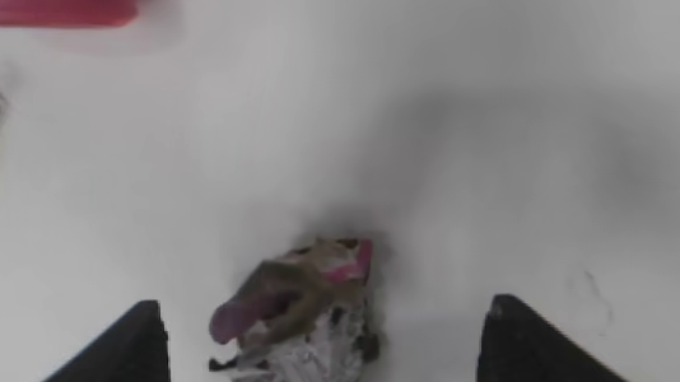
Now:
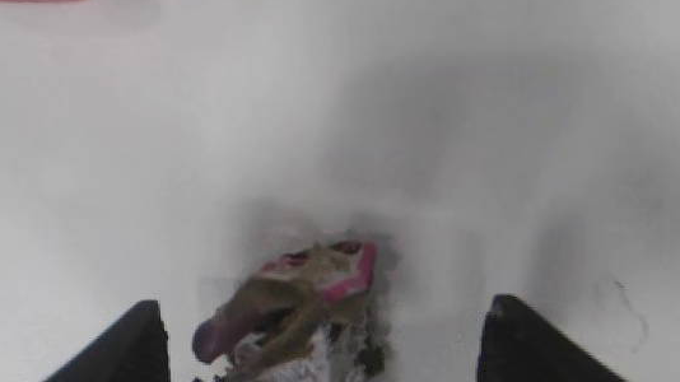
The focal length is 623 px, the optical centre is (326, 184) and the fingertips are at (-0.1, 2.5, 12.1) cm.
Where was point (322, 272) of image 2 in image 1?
[325, 257]
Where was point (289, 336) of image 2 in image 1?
[295, 317]
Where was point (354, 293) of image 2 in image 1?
[353, 278]
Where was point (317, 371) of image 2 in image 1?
[320, 353]
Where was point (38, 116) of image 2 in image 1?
[75, 126]
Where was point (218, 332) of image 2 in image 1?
[233, 312]
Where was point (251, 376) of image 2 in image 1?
[261, 352]
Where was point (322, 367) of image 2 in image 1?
[324, 349]
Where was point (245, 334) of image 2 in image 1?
[254, 322]
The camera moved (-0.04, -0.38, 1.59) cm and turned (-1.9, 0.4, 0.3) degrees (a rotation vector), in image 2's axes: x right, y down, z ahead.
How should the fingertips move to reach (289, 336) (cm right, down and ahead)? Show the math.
Same point in image 1: (295, 317)
Lens distortion: small
Corrected for the turn = (295, 317) rotated by (1.9, -0.4, -0.3) degrees = (291, 296)
Parallax in y = 296 - 336 = -40 px
Pixels from centre = 296 - 184 = 112 px
Depth = (focal length * move down - pixels from centre * move ahead) / parallax = (623 * (-0.38) - 112 * 1.59) / (-40) = (-236.74 - 178.08) / (-40) = -414.82 / (-40) = 10.4 cm
Right of the camera = (x - centre x) * depth / focal length = (289 - 326) * 10.4 / 623 = -0.6 cm
Down from the camera = (y - centre y) * depth / focal length = (336 - 184) * 10.4 / 623 = 2.5 cm
From the fingertips = (right, down, depth) - fingertips = (-0.6, 2.5, 10.4) - (-0.1, 2.5, 12.1) = (-0.5, 0.0, -1.7) cm
Between the fingers? yes
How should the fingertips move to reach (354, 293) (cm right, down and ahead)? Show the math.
Same point in image 1: (353, 278)
Lens distortion: small
Corrected for the turn = (353, 278) rotated by (1.9, -0.4, -0.3) degrees = (349, 257)
Parallax in y = 257 - 293 = -36 px
Pixels from centre = 257 - 184 = 73 px
Depth = (focal length * move down - pixels from centre * move ahead) / parallax = (623 * (-0.38) - 73 * 1.59) / (-36) = (-236.74 - 116.07) / (-36) = -352.81 / (-36) = 9.8 cm
Right of the camera = (x - centre x) * depth / focal length = (354 - 326) * 9.8 / 623 = 0.4 cm
Down from the camera = (y - centre y) * depth / focal length = (293 - 184) * 9.8 / 623 = 1.7 cm
From the fingertips = (right, down, depth) - fingertips = (0.4, 1.7, 9.8) - (-0.1, 2.5, 12.1) = (0.5, -0.8, -2.3) cm
Between the fingers? maybe
